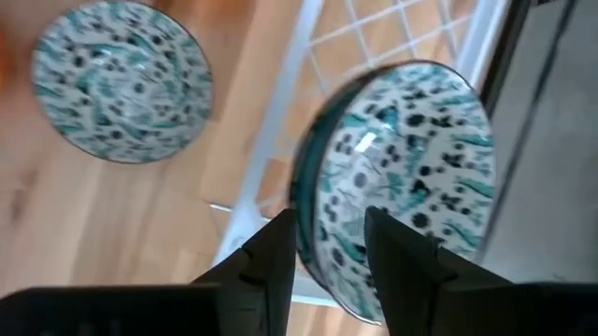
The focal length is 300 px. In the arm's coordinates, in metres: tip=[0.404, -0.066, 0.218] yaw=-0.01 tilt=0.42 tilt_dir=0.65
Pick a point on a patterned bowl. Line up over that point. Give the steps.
Patterned bowl: at (123, 76)
Going straight down, the gripper lands at: (242, 165)
Error right in the image ≈ -0.104 m
Error up in the image ≈ 0.083 m
Image right, in the arm's axes = (cos(yaw), sin(yaw)) = (cos(-0.01), sin(-0.01)) = (1.000, -0.010)
Image up, in the arm's axes = (-sin(yaw), cos(yaw)) = (0.010, 1.000)
Move = error right × image right + error up × image up = -0.104 × (1.000, -0.010) + 0.083 × (0.010, 1.000) = (-0.103, 0.084) m
New position = tip + move = (0.404, -0.066) + (-0.103, 0.084) = (0.301, 0.018) m
Distance to move = √((-0.103)² + 0.084²) = 0.133 m
Lined up before moving (within 0.02 m)? 0.133 ≥ 0.02, so no
